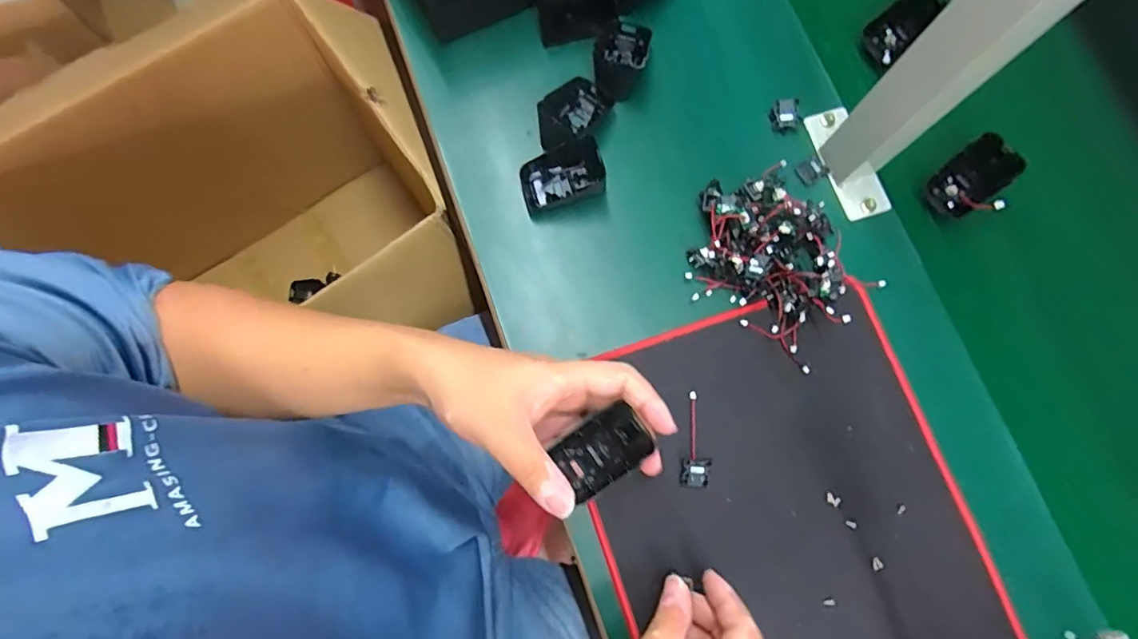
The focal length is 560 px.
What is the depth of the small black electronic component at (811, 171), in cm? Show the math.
Edges: (797, 177), (822, 161)
Real span ≈ 2.5 cm
Span in pixels = √((822 - 797)² + (177 - 161)²) = 30 px
Depth = focal length · real span / span in pixels = 560 · 2.5 / 30 = 46.7 cm
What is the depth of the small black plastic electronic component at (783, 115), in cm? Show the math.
Edges: (784, 98), (784, 132)
Real span ≈ 3.0 cm
Span in pixels = 132 - 98 = 34 px
Depth = focal length · real span / span in pixels = 560 · 3.0 / 34 = 49.4 cm
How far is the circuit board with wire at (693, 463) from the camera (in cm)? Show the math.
Edges: (695, 390), (685, 486)
Real span ≈ 7.3 cm
Span in pixels = √((695 - 685)² + (486 - 390)²) = 97 px
Depth = focal length · real span / span in pixels = 560 · 7.3 / 97 = 42.1 cm
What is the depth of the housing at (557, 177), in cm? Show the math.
Edges: (521, 190), (604, 162)
Real span ≈ 7.2 cm
Span in pixels = √((604 - 521)² + (190 - 162)²) = 88 px
Depth = focal length · real span / span in pixels = 560 · 7.2 / 88 = 45.8 cm
